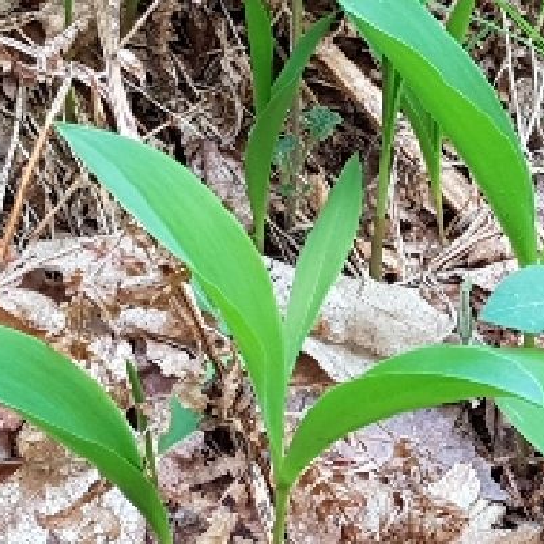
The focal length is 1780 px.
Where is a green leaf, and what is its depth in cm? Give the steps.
Location: (201, 253)
Edge pixels: (78, 124), (284, 431)
Apparent size = √((284 - 78)² + (431 - 124)²) = 370 px
True size ≈ 14.0 cm
Depth = focal length × true size / apparent size = 1780 × 14.0 / 370 = 67.4 cm
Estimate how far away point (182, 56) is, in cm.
104.4
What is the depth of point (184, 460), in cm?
87.1
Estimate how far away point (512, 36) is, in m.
1.081
